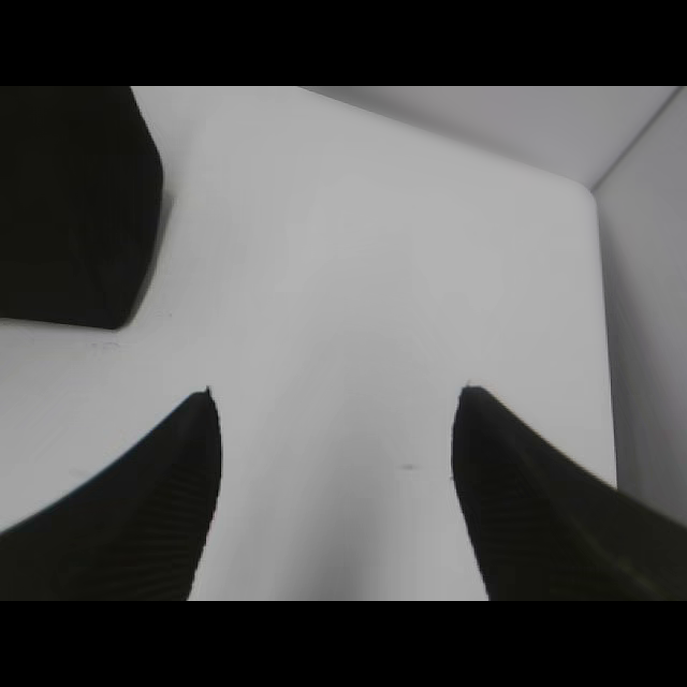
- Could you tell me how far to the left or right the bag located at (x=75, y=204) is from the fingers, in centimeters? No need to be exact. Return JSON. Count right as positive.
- {"right_cm": -16}
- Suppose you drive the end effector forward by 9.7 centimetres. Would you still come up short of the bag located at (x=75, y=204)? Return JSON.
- {"result": true}
